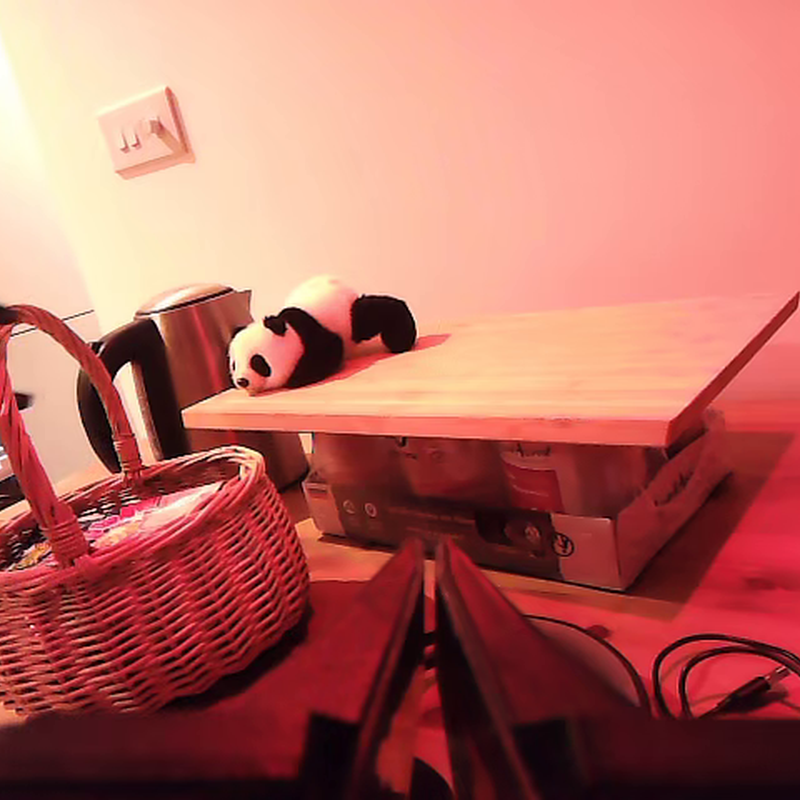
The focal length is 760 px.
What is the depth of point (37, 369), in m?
1.975
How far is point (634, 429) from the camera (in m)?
0.421
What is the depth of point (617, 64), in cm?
74.5
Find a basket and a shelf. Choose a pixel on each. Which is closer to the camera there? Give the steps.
Basket: at (124, 584), depth ≈ 43.1 cm
Shelf: at (539, 369), depth ≈ 56.4 cm
Depths: 43.1 < 56.4
Closer to the camera: basket
